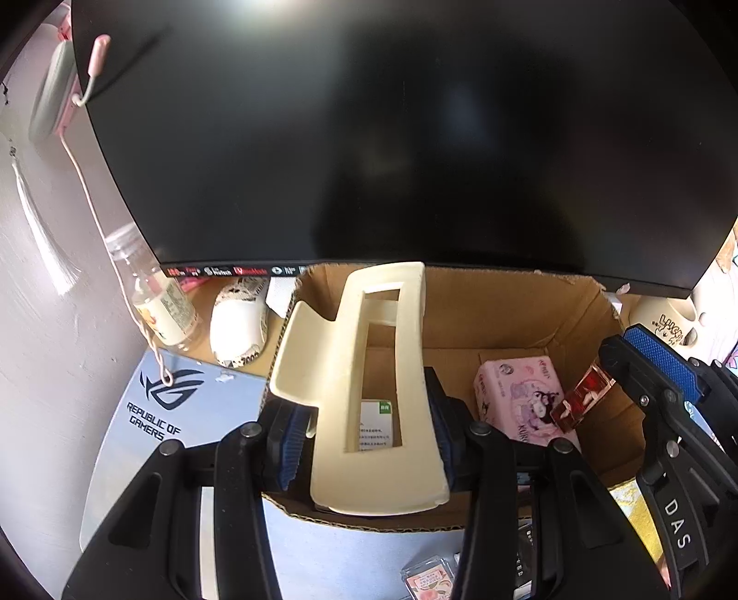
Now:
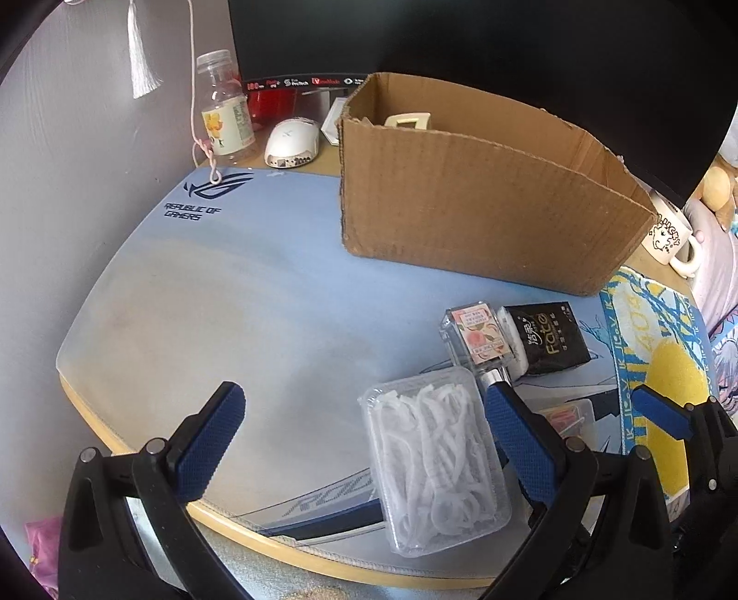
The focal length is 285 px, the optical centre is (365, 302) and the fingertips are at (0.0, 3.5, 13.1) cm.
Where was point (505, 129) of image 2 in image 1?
[491, 306]
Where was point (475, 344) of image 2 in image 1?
[427, 599]
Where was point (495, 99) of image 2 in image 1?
[478, 276]
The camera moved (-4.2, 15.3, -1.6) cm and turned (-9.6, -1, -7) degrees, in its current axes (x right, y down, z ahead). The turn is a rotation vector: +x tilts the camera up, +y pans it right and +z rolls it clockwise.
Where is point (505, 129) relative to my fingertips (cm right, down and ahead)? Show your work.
Same point in image 1: (491, 306)
Lens distortion: too large to triangulate
Estimated depth ≈ 22.1 cm
Right of the camera ≈ 14.1 cm
Down from the camera ≈ -17.4 cm
From the fingertips = (right, down, depth) − fingertips = (14.1, -17.4, 22.1) − (0.0, 3.5, 13.1) = (14.1, -20.9, 9.0) cm
Between the fingers? no
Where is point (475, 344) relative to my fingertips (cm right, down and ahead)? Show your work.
Same point in image 1: (427, 599)
Lens distortion: too large to triangulate
Estimated depth ≈ 15.0 cm
Right of the camera ≈ 6.2 cm
Down from the camera ≈ 2.3 cm
From the fingertips = (right, down, depth) − fingertips = (6.2, 2.3, 15.0) − (0.0, 3.5, 13.1) = (6.2, -1.2, 1.9) cm
Between the fingers? no
